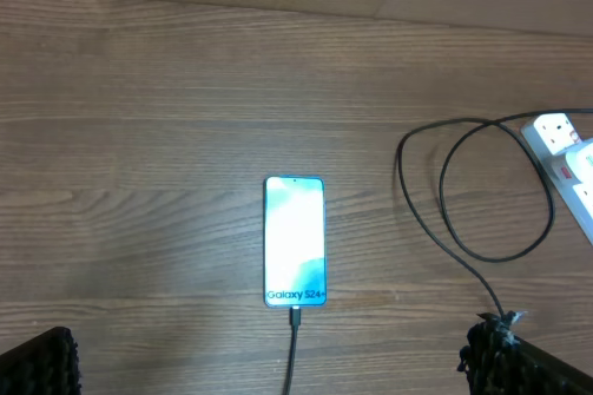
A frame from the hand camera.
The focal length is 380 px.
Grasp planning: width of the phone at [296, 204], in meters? 0.075
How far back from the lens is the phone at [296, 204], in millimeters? 477
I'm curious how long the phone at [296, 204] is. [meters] 0.157
